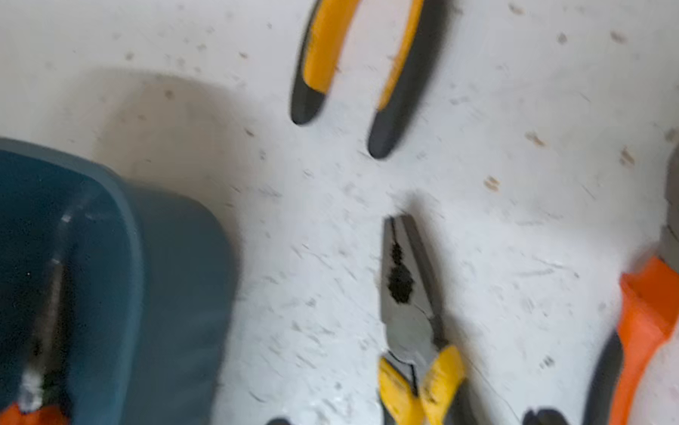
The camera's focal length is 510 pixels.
From this vantage point, how far off is pixel column 671, row 29?
Answer: Approx. 16.7 cm.
How far into the scene is pixel column 271, row 388, counting from the camera?
Answer: Approx. 24.9 cm.
distance from pixel column 671, row 29 to pixel column 171, row 165?
Answer: Approx. 24.8 cm.
Tell me the distance from the viewpoint to pixel column 171, row 165.
Answer: Approx. 29.1 cm.
Distance, pixel column 509, row 139 to pixel column 463, row 388?
Answer: Approx. 9.1 cm.
